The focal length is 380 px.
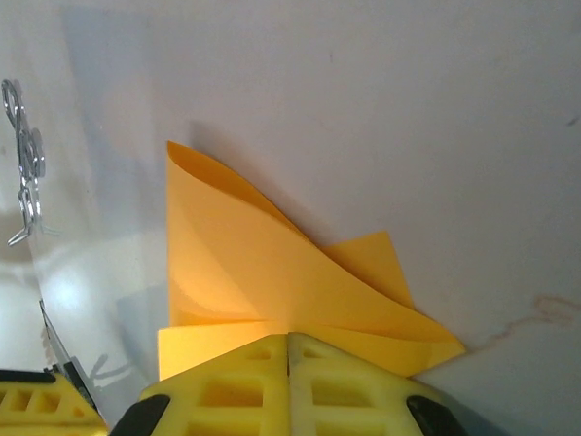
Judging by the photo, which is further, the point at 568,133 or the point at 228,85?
the point at 228,85

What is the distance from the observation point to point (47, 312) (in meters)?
0.644

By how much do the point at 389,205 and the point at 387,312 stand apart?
2.0 centimetres

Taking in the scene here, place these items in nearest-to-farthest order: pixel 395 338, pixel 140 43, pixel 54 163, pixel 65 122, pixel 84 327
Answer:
pixel 395 338
pixel 140 43
pixel 65 122
pixel 54 163
pixel 84 327

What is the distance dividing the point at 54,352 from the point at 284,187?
69.5 centimetres

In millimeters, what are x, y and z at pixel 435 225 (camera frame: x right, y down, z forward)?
(23, 1, 61)

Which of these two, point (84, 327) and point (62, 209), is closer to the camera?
point (62, 209)

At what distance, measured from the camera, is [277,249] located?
0.289 feet

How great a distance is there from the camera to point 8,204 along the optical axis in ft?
1.988

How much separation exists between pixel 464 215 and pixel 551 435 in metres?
0.033

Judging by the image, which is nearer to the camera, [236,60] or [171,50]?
[236,60]

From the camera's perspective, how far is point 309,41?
0.071 m

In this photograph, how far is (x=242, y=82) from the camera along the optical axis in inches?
3.52

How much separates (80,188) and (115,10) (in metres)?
0.140

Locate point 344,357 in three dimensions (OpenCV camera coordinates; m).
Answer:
(0.011, 0.028, 0.077)

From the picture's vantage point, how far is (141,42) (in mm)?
126

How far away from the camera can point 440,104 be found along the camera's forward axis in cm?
5.6

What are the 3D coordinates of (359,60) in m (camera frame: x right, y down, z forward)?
(0.012, -0.026, 0.064)

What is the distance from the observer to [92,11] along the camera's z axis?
0.506 ft

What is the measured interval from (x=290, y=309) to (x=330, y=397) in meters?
0.023

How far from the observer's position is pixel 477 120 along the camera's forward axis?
52 mm

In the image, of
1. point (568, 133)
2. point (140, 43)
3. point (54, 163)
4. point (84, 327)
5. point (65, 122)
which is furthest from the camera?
point (84, 327)
